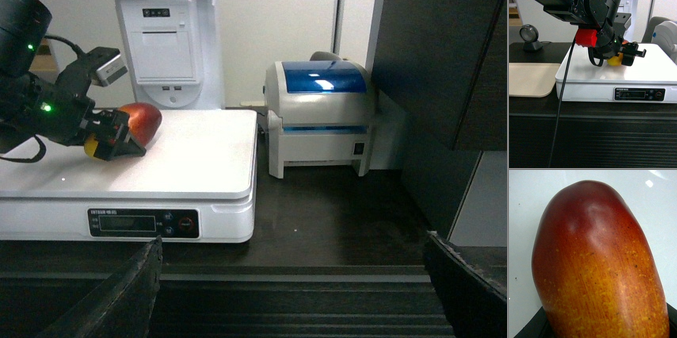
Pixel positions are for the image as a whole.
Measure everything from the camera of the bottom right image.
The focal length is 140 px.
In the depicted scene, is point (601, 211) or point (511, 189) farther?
point (511, 189)

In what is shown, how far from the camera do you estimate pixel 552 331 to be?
7.2 centimetres

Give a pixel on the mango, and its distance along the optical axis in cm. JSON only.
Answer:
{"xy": [599, 271], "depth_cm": 5.8}

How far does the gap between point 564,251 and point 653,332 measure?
0.158 ft

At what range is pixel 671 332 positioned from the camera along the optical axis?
0.07 m

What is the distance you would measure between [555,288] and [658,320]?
4.4 centimetres

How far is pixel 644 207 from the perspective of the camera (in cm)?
13.9

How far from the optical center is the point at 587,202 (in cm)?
6.6

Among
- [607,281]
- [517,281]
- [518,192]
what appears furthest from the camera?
[518,192]

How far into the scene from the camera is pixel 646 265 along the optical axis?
64 mm

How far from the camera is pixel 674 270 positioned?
0.402 ft

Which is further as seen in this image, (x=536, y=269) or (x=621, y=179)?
(x=621, y=179)

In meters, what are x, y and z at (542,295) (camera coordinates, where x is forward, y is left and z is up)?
(0.064, 0.023, -0.019)

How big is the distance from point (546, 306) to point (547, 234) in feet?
0.10

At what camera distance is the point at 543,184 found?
0.14m

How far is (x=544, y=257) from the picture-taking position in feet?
0.21

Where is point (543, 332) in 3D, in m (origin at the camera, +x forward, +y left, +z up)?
(0.064, 0.023, -0.036)
